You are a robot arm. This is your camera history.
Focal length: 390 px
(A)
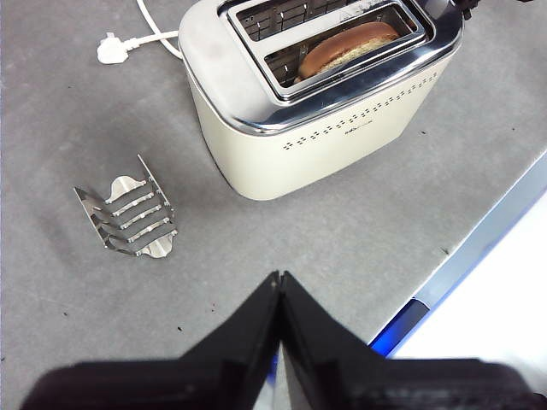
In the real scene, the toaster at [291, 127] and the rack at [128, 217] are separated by 10.1 inches, point to point.
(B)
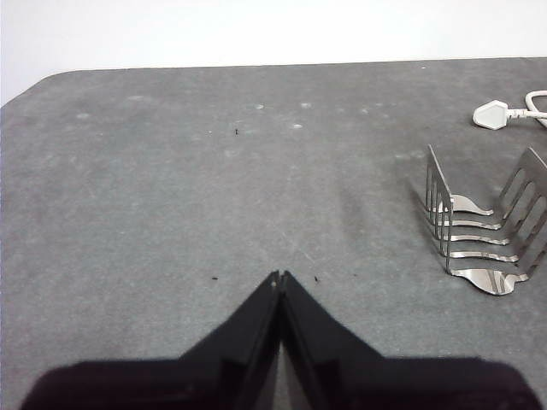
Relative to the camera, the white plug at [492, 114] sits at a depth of 18.5 inches.
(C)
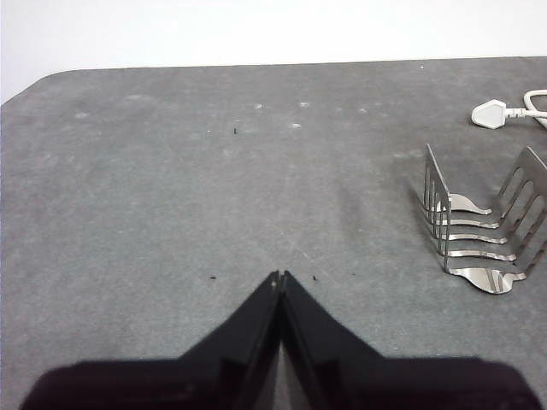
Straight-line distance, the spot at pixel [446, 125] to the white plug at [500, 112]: 2.4 inches.
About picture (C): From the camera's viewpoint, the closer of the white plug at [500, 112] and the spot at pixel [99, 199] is the spot at pixel [99, 199].
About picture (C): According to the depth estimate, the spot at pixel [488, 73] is 25.4 inches from the camera.
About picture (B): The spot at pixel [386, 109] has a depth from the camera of 21.0 inches.
